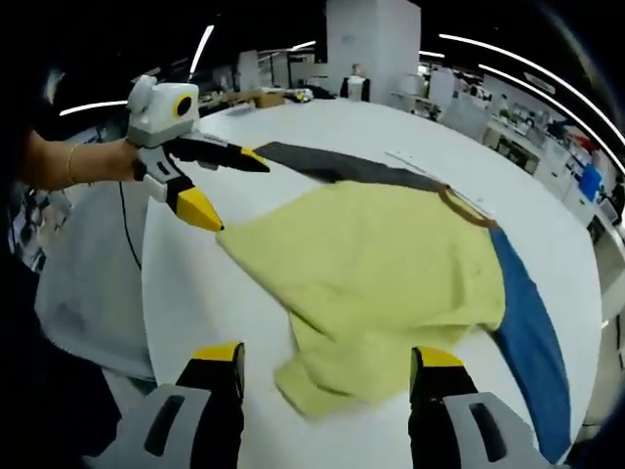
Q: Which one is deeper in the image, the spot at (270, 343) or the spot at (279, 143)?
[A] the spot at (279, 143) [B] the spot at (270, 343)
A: [A] the spot at (279, 143)
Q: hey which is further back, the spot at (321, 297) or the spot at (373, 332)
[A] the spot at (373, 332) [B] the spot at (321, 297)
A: [B] the spot at (321, 297)
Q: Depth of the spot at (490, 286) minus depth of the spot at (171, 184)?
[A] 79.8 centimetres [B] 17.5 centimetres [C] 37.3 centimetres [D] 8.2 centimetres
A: [D] 8.2 centimetres
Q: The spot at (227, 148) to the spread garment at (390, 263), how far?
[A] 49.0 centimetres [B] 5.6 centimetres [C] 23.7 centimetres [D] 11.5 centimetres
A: [C] 23.7 centimetres
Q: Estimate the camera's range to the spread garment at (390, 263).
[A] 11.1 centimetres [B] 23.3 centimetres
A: [B] 23.3 centimetres
